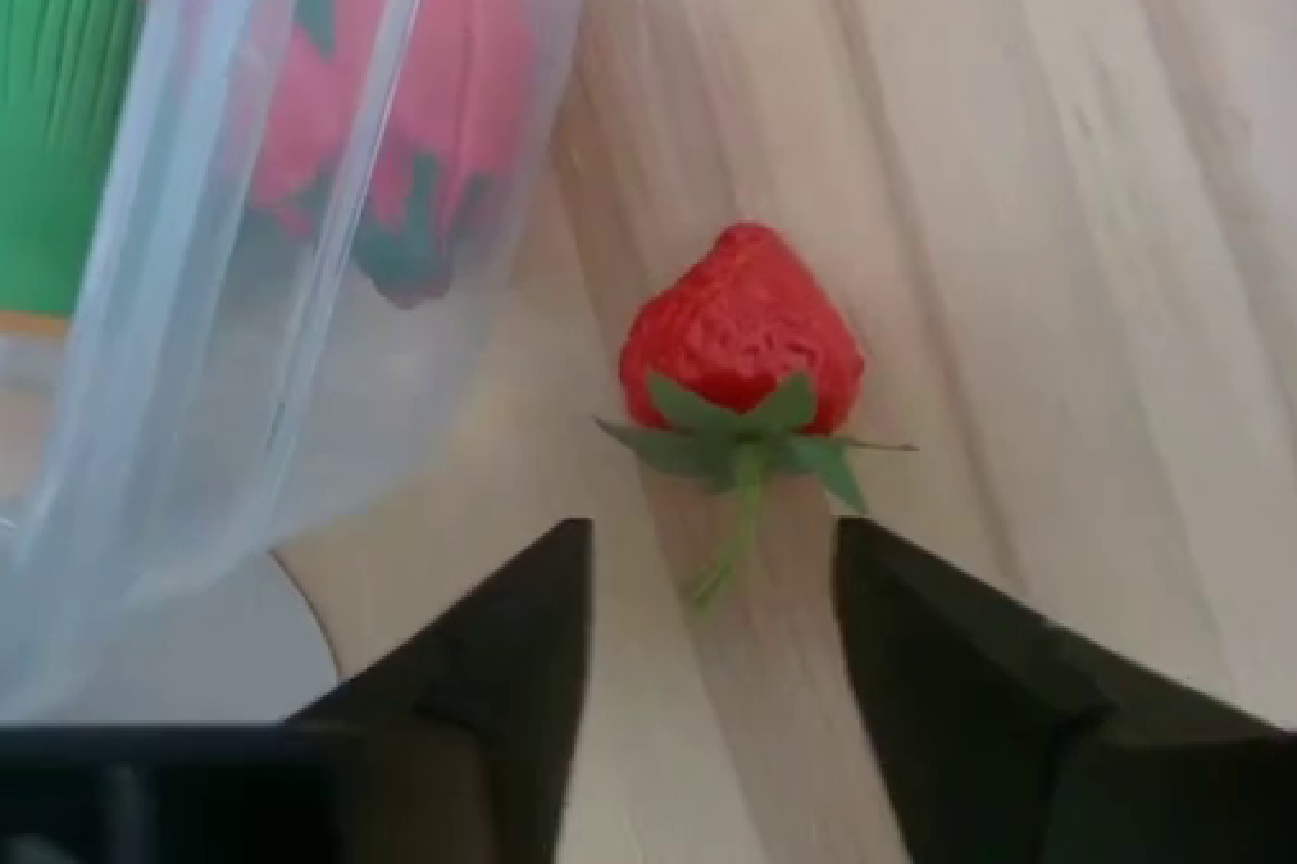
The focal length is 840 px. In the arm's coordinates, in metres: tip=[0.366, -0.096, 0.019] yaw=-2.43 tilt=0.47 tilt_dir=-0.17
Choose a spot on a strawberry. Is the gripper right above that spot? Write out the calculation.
Strawberry: pixel (742, 360)
Going straight down, the gripper lands at: (762, 522)
Offset right in the picture ≈ 0.002 m
Offset up in the picture ≈ 0.024 m
Picture right, in the arm's axes = (cos(yaw), sin(yaw)) = (cos(-2.43), sin(-2.43)) = (-0.757, -0.653)
Picture up, in the arm's axes = (-sin(yaw), cos(yaw)) = (0.653, -0.757)
Move = offset right × picture right + offset up × picture up = 0.002 × (-0.757, -0.653) + 0.024 × (0.653, -0.757) = (0.014, -0.019) m
Target = tip + move = (0.366, -0.096) + (0.014, -0.019) = (0.380, -0.115) m
Length of the move = √(0.014² + (-0.019)²) = 0.024 m
Lined up (within 0.02 m)? 0.024 ≥ 0.02, so no
